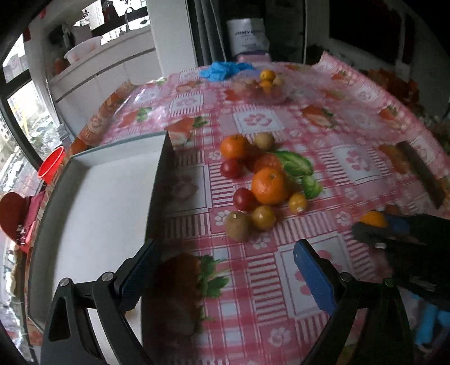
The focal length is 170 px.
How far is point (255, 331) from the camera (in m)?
0.109
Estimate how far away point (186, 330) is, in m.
0.113
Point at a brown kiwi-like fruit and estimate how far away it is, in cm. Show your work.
Pixel: (238, 225)
Edges: (238, 211), (238, 241)
Size in the image = 241 − 211 = 30 px
Real size ≈ 2.8 cm
Distance = focal length × real size / size in the image = 170 × 2.8 / 30 = 15.9 cm
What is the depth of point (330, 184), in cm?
18.8
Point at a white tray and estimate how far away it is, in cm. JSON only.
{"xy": [99, 217], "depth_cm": 18.3}
